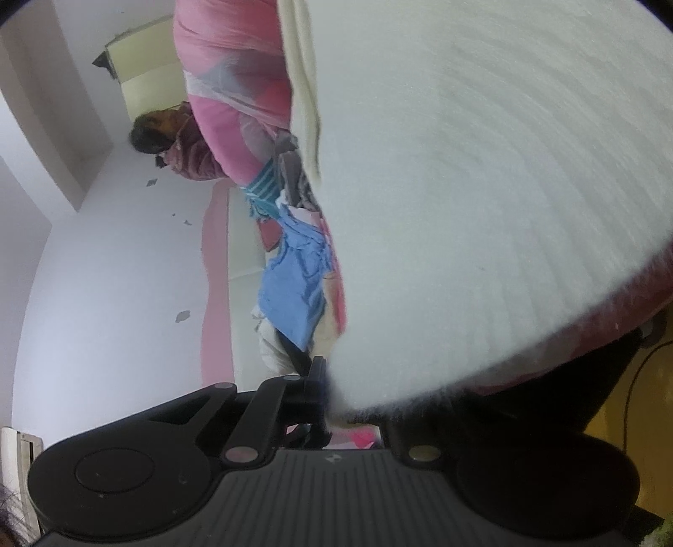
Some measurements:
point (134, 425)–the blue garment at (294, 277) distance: 57.6 centimeters
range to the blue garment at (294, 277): 63.0 centimeters
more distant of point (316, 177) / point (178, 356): point (178, 356)
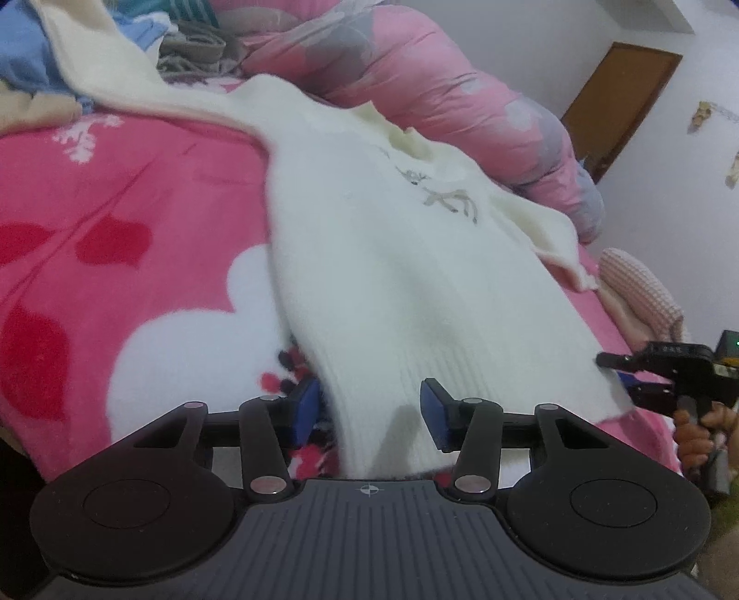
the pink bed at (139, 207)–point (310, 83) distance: 53.2 centimeters
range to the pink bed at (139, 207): 17.1 centimeters
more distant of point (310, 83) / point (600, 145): point (600, 145)
